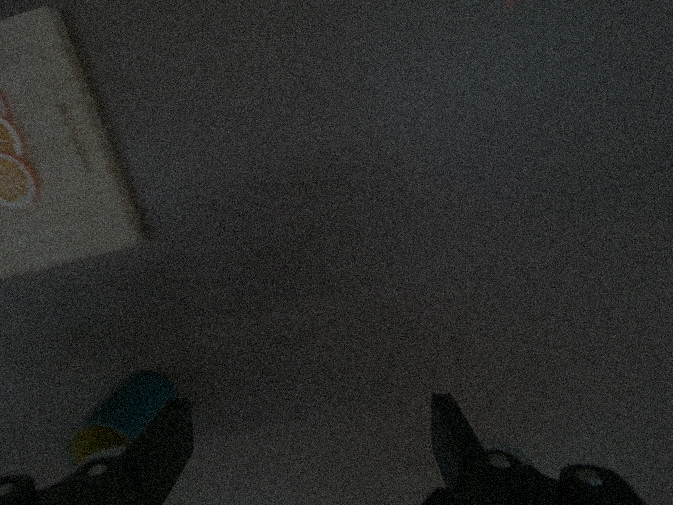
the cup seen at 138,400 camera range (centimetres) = 45.0
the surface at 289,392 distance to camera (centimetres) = 48.9
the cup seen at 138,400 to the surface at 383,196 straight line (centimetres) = 35.0
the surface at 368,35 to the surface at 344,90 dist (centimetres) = 5.3
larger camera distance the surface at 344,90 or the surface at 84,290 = surface at 84,290
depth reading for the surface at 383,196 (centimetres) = 41.2
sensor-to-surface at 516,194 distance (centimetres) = 40.1
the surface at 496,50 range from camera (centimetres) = 36.6
